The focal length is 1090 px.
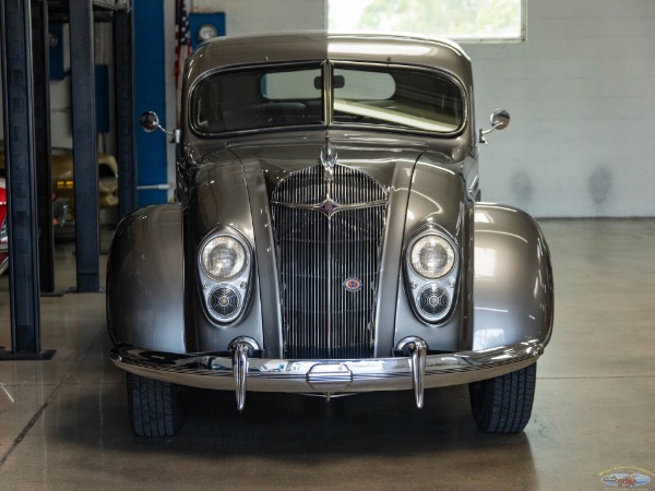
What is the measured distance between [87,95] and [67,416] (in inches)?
153

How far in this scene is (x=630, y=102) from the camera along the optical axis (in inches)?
556

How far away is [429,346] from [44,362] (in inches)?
112

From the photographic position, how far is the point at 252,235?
4555mm

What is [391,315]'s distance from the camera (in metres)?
4.48

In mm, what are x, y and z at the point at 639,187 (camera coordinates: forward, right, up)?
(14188, 4042, 757)

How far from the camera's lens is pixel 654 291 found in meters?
8.76

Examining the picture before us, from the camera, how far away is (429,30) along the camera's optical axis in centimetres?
1411

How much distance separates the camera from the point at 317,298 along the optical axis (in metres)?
4.50

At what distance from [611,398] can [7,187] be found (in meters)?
3.62

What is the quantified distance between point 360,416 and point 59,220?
19.5ft

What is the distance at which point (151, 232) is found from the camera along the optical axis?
4867 millimetres

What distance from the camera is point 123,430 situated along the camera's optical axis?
5066 millimetres

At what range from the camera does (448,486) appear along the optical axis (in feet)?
14.2

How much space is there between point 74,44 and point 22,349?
300 cm

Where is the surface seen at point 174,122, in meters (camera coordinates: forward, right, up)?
(14.16, -1.99, 1.59)

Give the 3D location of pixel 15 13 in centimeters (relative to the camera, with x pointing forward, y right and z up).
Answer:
(631, -180, 134)

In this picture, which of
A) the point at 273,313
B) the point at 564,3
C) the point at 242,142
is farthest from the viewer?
the point at 564,3

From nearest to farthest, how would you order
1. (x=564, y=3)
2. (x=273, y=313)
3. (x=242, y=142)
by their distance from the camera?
(x=273, y=313)
(x=242, y=142)
(x=564, y=3)

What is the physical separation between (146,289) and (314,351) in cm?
78

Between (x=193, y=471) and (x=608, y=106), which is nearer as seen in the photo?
(x=193, y=471)

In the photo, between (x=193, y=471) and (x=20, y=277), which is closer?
(x=193, y=471)

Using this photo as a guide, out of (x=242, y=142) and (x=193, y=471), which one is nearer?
(x=193, y=471)
